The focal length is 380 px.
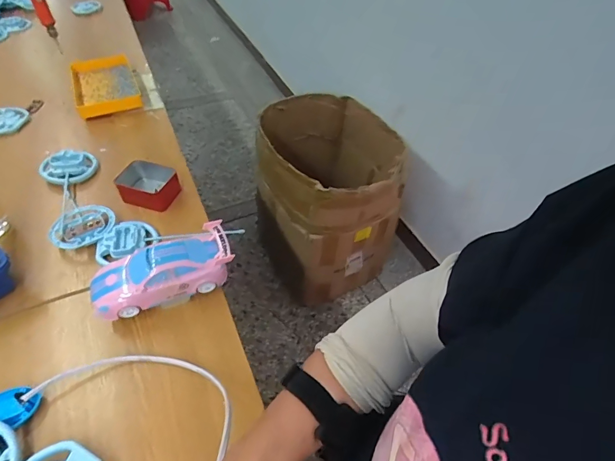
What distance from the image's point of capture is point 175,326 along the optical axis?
56.0 cm

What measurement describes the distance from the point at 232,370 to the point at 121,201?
1.308 ft

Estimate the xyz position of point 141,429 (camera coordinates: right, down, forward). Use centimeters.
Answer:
(-21.1, 25.3, 48.1)

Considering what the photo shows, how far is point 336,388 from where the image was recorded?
1.046ft

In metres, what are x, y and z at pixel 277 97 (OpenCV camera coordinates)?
(-0.127, -0.573, 1.627)

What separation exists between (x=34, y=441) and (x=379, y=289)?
106.9 cm

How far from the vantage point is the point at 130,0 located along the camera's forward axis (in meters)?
1.985

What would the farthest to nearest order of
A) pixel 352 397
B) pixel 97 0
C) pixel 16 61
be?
pixel 97 0 > pixel 16 61 > pixel 352 397

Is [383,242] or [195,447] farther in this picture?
[383,242]

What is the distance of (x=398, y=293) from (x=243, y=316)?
1.009 m

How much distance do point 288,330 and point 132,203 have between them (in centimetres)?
74.2

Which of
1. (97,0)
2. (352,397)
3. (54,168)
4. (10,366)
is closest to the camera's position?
(352,397)

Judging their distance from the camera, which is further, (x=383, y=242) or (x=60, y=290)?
(x=383, y=242)

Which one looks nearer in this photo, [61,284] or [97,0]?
[61,284]

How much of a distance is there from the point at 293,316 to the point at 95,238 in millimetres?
804

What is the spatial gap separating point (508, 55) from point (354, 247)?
65.3 centimetres

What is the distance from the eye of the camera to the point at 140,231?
2.116 feet

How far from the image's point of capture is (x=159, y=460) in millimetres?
461

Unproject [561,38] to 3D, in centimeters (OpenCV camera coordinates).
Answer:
(44.8, -33.8, 66.8)

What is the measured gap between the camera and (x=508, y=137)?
0.998m

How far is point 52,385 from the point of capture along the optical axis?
0.496 meters

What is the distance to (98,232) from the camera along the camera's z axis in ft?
2.080

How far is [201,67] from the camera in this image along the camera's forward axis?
5.591ft
